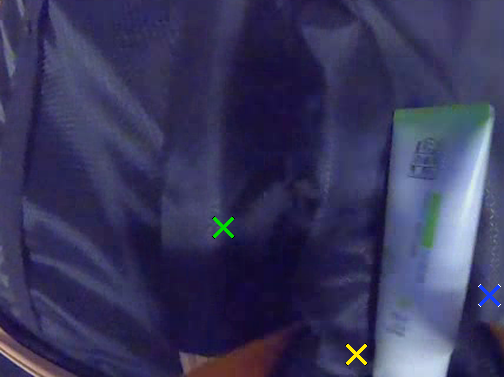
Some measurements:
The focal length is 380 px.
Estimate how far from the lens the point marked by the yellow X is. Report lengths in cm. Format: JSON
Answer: {"value_cm": 16.9}
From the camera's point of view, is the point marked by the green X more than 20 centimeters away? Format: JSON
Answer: {"value": false}
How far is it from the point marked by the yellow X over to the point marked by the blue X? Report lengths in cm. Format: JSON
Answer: {"value_cm": 7.5}
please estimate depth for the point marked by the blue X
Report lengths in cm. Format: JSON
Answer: {"value_cm": 14.4}
